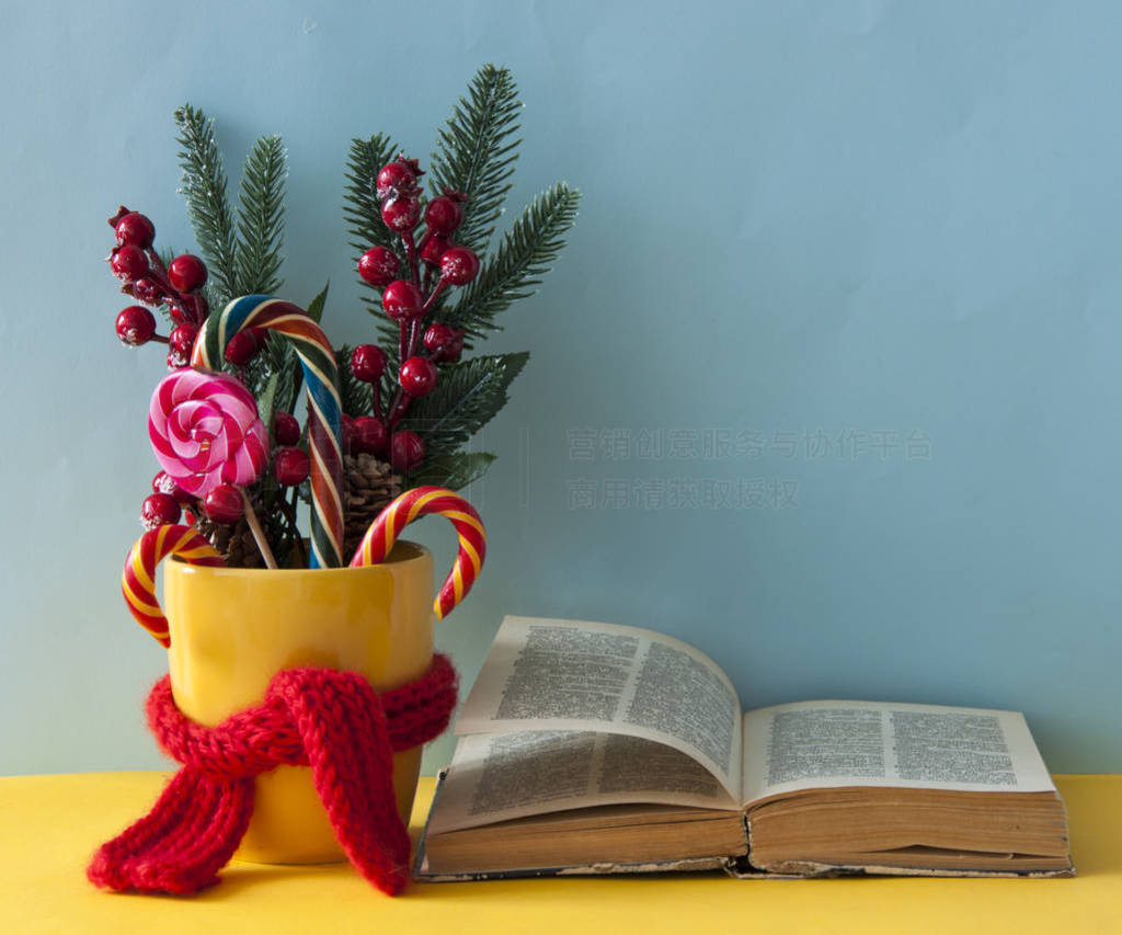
Depth comparison of point <940, 88> and the red knitted scarf: the farther is point <940, 88>.
The depth of the yellow ceramic mug at <289, 638> is 545 millimeters.
Looking at the open book and point <1084, 206>, the camera sits closer to the open book.
Of the artificial holly sprig at <411, 301> and point <31, 710>, the camera is farther from point <31, 710>.
From the lens, point <613, 272> is about 665 millimeters away.
From the artificial holly sprig at <411, 301> to the yellow ceramic mug at <289, 638> it is 132 millimeters.
The actual distance between the open book at <722, 775> and point <31, 710> is close to 308 millimeters.
